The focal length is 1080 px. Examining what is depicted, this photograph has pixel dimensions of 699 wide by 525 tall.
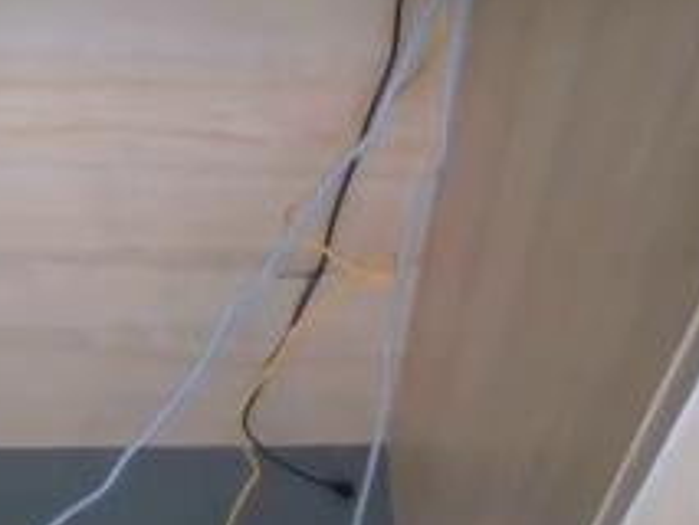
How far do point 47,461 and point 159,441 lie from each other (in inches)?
5.27

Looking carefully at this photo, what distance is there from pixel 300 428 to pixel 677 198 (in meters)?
0.849

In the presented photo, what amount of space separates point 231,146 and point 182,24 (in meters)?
0.128

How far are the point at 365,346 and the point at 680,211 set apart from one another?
726 millimetres

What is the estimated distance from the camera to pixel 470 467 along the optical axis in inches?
33.45

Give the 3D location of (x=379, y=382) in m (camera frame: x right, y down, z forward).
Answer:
(0.037, 0.137, 1.225)

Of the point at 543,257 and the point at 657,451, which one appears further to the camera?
the point at 543,257

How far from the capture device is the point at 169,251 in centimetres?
107.9

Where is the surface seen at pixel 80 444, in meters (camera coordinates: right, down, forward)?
(-0.318, 0.220, 1.289)

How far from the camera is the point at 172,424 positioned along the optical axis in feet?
4.157

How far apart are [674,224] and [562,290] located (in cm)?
16.6

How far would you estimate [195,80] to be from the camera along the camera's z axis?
94.2cm

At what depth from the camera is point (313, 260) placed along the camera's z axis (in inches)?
43.00

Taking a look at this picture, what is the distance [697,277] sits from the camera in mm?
450

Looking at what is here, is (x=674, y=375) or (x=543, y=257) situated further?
(x=543, y=257)

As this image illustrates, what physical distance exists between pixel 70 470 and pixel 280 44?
0.610m

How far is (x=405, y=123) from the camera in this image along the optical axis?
0.967 metres

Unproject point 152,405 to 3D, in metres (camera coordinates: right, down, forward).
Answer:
(-0.222, 0.167, 1.244)

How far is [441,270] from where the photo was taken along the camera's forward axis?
98.6 cm

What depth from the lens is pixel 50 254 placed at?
1.072 metres
